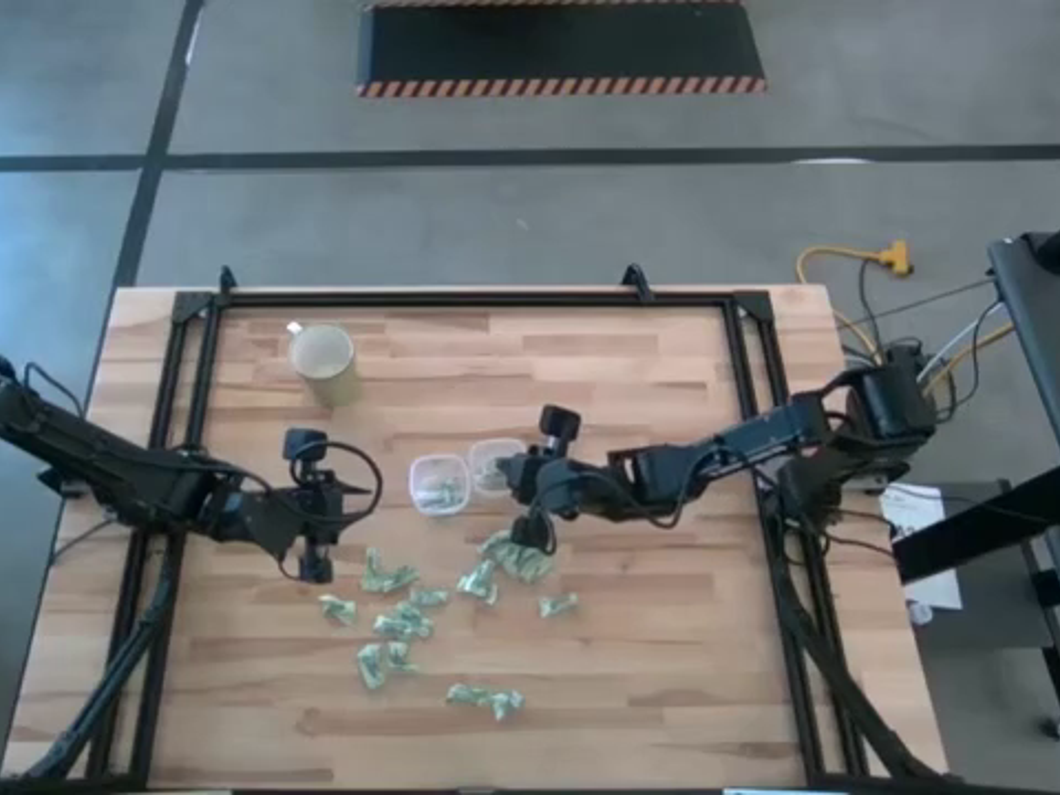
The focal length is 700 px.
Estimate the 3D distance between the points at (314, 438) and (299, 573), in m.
0.169
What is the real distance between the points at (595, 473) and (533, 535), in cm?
17.5
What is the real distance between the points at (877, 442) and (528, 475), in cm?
37.3
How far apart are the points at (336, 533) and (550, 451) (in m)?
0.298
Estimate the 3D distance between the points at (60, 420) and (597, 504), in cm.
58.1
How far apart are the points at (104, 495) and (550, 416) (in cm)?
57.6
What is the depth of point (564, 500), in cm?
79.2
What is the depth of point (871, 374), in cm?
70.2
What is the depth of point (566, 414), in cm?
92.1
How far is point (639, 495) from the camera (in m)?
0.818
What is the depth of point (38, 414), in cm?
70.8
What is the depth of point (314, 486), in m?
0.799
